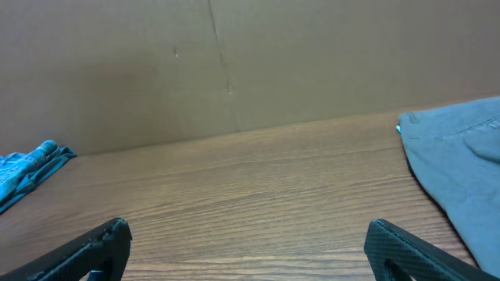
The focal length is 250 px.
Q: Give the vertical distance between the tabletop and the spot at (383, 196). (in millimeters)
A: It's 0 mm up.
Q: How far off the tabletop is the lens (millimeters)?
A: It's 254 mm up.
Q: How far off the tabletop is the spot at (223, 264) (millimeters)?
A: Its height is 0 mm.
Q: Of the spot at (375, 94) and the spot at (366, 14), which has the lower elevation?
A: It's the spot at (375, 94).
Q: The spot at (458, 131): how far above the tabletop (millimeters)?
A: It's 25 mm up.
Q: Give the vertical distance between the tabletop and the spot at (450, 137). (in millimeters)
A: Its height is 23 mm.
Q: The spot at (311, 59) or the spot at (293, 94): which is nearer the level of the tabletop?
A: It's the spot at (293, 94).
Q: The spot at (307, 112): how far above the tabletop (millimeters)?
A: It's 22 mm up.
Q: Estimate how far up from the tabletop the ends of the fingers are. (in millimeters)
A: The drop is 183 mm.
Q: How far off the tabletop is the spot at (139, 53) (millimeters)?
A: It's 233 mm up.
